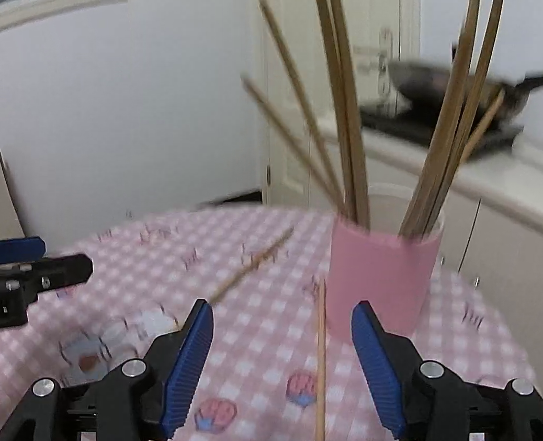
[INFO] point column 506, row 47 camera distance: 583 millimeters
[INFO] sensor-to-point column 421, row 414 distance: 61 millimeters
[INFO] point column 488, row 120 depth value: 199 millimeters
[INFO] range to point column 175, row 376: 76 millimeters
[INFO] dist point column 146, row 172 to point column 175, row 376: 1632 millimeters
